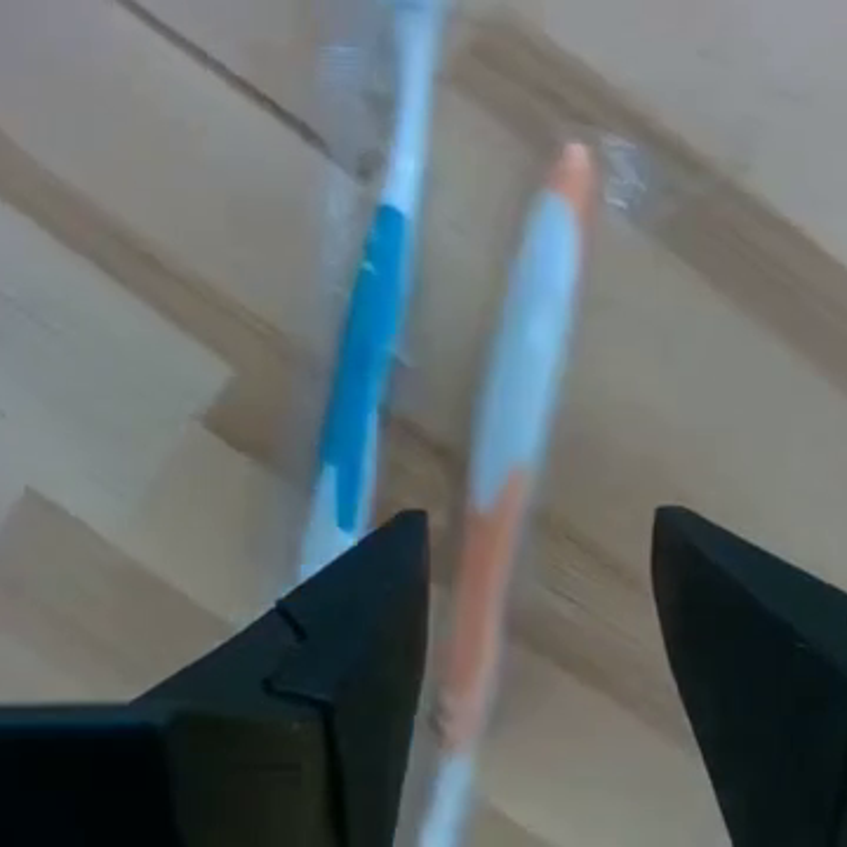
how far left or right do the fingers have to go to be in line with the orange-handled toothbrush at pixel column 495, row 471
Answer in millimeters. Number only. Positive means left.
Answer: 9
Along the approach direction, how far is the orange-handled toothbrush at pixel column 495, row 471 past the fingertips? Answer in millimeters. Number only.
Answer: 43
